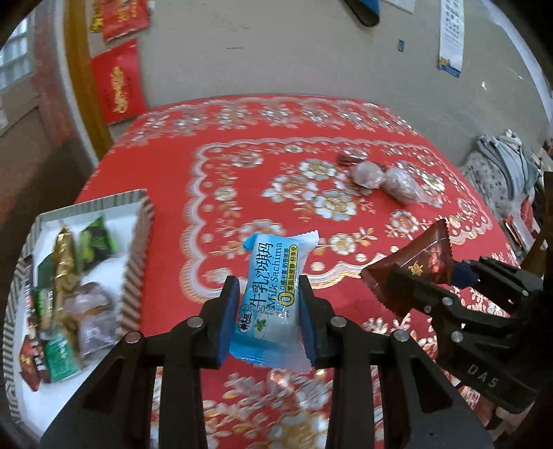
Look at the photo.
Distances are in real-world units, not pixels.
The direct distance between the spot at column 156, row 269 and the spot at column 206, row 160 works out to 19.5 cm.
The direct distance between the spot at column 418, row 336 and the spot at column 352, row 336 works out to 16.3 cm.
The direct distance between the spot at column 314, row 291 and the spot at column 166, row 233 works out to 17.3 cm.
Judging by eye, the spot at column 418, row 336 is 15.3 cm from the camera.
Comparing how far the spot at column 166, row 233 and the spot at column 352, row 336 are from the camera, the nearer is the spot at column 352, row 336.
